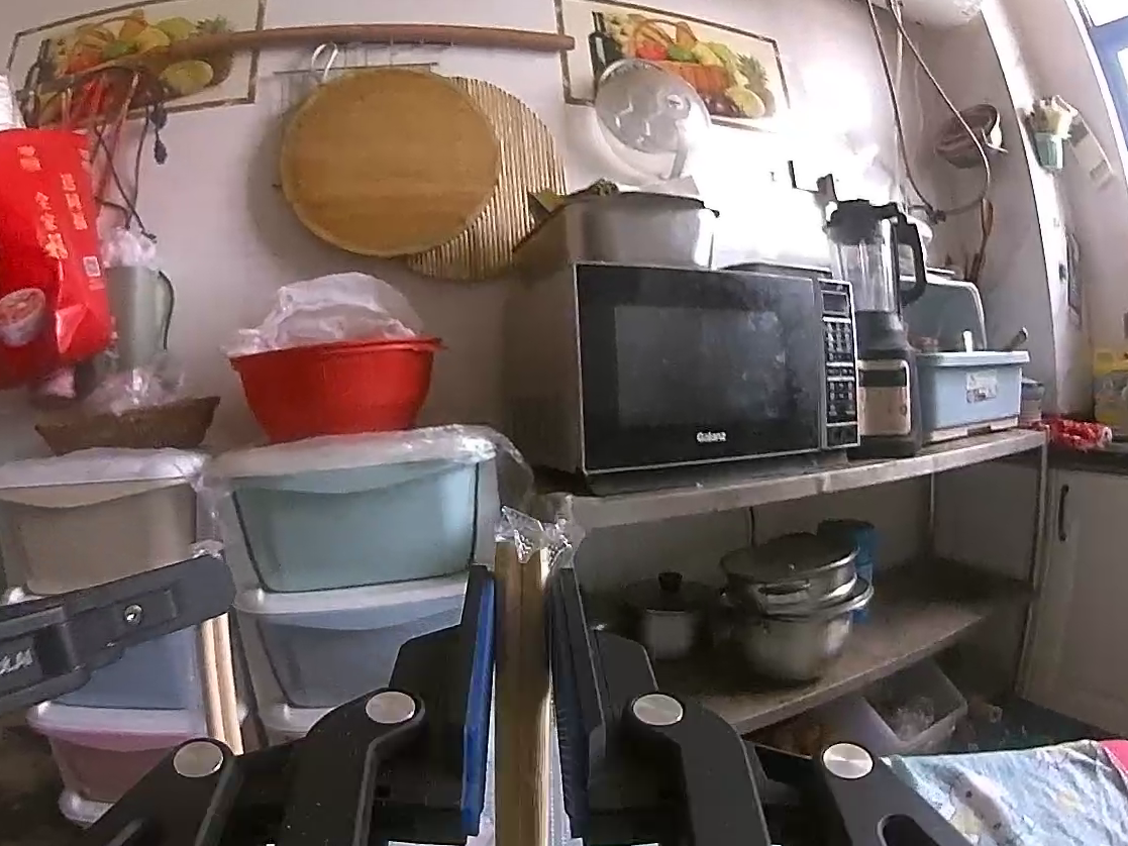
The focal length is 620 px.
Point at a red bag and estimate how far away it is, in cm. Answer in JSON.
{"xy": [12, 193], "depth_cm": 61.8}
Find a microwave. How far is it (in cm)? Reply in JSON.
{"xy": [629, 366], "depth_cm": 74.7}
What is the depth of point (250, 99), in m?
0.93
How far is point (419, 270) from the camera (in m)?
1.01
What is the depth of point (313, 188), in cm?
93.6
